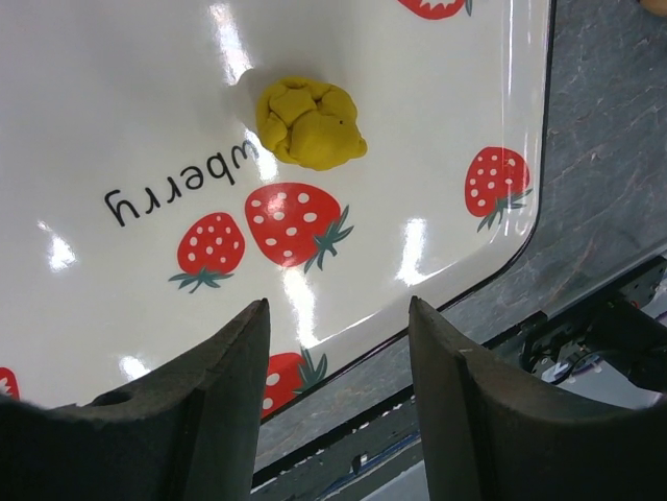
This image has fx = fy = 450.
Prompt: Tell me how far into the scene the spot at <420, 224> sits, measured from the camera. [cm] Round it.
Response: Roughly 28 cm.

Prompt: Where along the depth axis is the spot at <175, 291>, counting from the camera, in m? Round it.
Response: Roughly 0.22 m.

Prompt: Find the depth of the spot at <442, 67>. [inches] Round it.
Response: Roughly 9 in.

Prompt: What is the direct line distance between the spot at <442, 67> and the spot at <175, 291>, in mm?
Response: Roughly 172 mm.

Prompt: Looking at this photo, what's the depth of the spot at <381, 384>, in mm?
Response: Roughly 356 mm.

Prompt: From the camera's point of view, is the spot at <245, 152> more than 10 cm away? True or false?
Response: True.

